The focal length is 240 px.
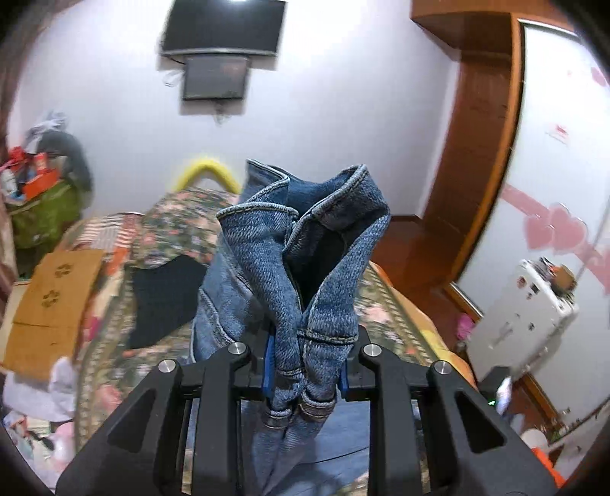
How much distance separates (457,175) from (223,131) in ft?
6.54

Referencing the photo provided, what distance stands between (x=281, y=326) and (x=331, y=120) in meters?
1.71

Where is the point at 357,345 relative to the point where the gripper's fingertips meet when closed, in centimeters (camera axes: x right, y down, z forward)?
(1.9, 0.3, -5.0)

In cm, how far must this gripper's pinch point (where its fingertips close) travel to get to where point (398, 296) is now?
51.8

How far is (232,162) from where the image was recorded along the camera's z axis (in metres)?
1.44

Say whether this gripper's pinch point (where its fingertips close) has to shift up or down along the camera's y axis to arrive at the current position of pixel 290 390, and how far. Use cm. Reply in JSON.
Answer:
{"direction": "down", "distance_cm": 2.6}

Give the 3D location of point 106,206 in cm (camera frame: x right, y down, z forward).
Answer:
(-141.7, -27.7, 119.2)

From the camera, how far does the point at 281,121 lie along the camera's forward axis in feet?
4.58

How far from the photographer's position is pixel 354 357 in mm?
76

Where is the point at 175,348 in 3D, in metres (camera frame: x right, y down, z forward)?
(-0.223, 0.175, 0.328)

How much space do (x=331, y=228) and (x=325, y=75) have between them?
166.4 centimetres

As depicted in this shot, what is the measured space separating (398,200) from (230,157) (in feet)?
5.35

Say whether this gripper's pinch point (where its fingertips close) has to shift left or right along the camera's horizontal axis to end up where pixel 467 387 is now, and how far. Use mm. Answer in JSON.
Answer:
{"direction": "right", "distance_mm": 53}

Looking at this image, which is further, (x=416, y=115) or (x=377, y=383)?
(x=416, y=115)

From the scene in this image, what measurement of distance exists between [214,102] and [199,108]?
0.340 ft

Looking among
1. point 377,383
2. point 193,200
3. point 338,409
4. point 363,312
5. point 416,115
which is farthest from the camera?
point 416,115

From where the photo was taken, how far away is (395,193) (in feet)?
6.97

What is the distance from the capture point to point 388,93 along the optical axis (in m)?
1.50

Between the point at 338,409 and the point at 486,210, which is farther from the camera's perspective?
the point at 486,210

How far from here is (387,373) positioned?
0.06 metres

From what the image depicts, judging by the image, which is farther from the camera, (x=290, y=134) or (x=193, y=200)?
(x=290, y=134)

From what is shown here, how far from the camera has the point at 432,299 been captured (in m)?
1.41

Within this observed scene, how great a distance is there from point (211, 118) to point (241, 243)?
1494 mm

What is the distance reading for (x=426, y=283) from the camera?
5.109 ft

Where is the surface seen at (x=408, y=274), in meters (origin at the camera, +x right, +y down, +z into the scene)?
(0.773, 0.213, 1.626)

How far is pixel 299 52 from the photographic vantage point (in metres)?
1.14

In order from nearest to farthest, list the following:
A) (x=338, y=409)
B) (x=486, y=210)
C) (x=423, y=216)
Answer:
(x=338, y=409)
(x=486, y=210)
(x=423, y=216)
